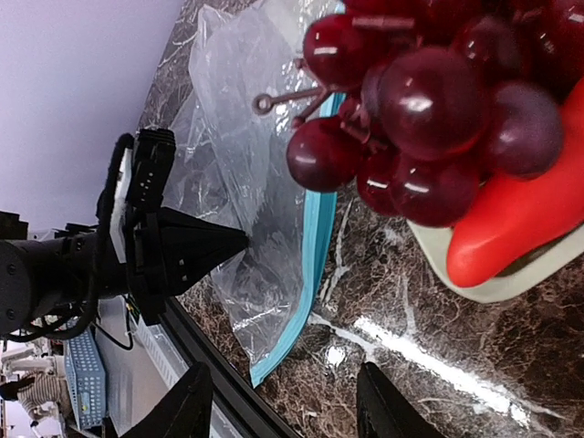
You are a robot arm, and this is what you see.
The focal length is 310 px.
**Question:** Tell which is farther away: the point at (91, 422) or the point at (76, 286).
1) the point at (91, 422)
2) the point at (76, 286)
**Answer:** 1

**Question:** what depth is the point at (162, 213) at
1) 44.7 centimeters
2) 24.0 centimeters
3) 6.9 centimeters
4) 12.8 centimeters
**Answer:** 2

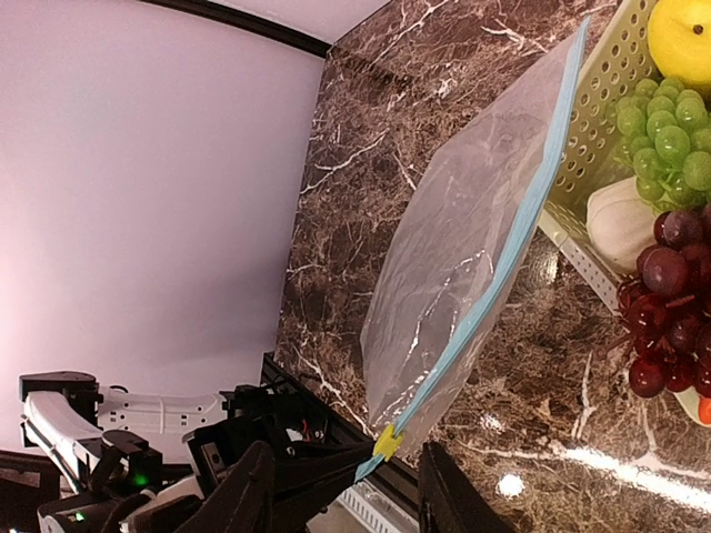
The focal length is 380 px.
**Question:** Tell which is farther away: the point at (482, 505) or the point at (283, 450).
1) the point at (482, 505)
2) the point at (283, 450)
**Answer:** 2

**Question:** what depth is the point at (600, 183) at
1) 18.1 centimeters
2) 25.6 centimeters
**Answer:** 2

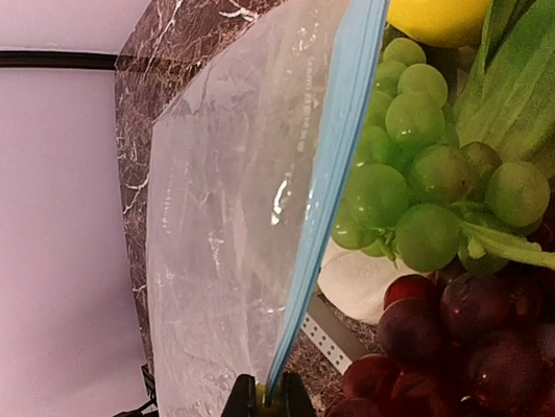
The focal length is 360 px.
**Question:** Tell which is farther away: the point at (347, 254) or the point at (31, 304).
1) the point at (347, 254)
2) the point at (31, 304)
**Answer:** 2

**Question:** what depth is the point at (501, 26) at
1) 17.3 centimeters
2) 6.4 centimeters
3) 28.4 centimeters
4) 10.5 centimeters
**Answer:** 4

